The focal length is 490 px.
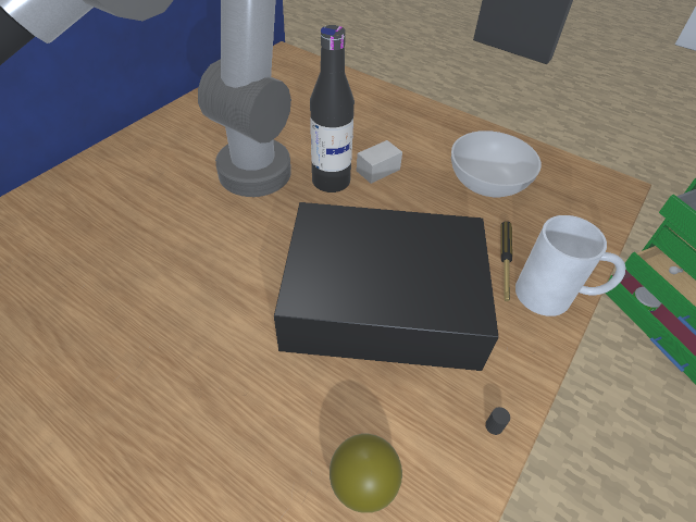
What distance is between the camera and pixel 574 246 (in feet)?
1.961

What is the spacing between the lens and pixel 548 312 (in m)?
0.604

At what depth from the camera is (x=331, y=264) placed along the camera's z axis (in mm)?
556

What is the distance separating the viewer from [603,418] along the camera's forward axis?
140.2 centimetres

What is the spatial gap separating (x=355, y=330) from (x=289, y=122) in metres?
0.482

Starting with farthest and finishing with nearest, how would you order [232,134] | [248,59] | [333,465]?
[232,134], [248,59], [333,465]

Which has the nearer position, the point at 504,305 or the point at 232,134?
the point at 504,305

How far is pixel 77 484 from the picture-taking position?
46.4cm

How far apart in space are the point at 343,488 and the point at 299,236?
282 millimetres

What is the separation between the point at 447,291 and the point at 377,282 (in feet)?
0.252

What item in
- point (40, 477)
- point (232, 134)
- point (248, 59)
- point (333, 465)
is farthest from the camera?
point (232, 134)

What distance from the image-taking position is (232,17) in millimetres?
577

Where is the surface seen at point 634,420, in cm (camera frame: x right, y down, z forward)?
(81.9, 45.5, 140.1)

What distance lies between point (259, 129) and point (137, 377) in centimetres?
34.1

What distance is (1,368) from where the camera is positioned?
53.8 centimetres

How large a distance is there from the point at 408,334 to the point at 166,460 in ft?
0.887

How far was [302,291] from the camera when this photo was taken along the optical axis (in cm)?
52.9

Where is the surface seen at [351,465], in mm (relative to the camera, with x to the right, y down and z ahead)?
(3, 176, 422)

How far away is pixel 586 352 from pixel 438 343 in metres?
1.230

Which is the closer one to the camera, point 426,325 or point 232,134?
point 426,325

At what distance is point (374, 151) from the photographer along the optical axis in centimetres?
75.6

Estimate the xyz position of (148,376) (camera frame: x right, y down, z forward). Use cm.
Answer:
(-21.9, 12.7, 53.8)
